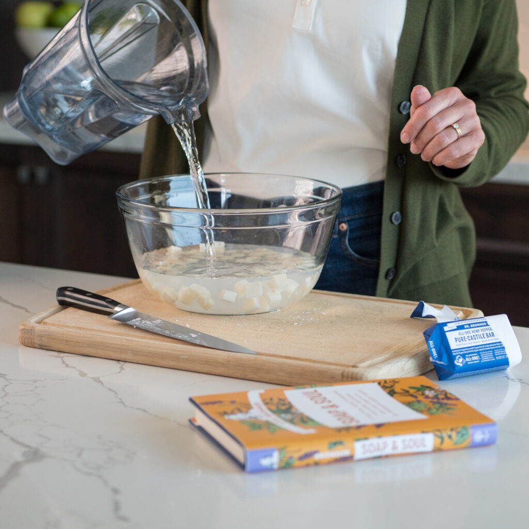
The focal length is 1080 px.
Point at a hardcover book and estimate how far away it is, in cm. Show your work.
Position in the image: (340, 422)
Opposite edges: (194, 424), (492, 420)
Apparent span = sqrt((492 - 194)**2 + (424 - 420)**2) = 298 px
Real span ~ 25.4 cm
Distance from the camera = focal length * real span / apparent span = 1080 * 25.4 / 298 = 92.1 cm
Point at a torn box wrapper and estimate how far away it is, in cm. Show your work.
Position in the image: (467, 343)
Opposite edges: (410, 316), (520, 354)
Apparent span = sqrt((520 - 410)**2 + (354 - 316)**2) = 116 px
Real span ~ 11.6 cm
Distance from the camera = focal length * real span / apparent span = 1080 * 11.6 / 116 = 108.0 cm
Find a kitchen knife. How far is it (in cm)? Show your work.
Position in the image: (142, 318)
Opposite edges: (58, 291), (257, 353)
Apparent span = sqrt((257 - 58)**2 + (353 - 291)**2) = 208 px
Real span ~ 22.4 cm
Distance from the camera = focal length * real span / apparent span = 1080 * 22.4 / 208 = 116.3 cm
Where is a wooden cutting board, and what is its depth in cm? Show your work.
Position in the image: (276, 336)
Opposite edges: (21, 333), (482, 314)
Apparent span = sqrt((482 - 21)**2 + (333 - 314)**2) = 461 px
Real span ~ 48.5 cm
Distance from the camera = focal length * real span / apparent span = 1080 * 48.5 / 461 = 113.6 cm
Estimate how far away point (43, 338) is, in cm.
114.2
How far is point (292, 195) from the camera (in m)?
1.371
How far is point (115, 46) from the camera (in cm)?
135.2
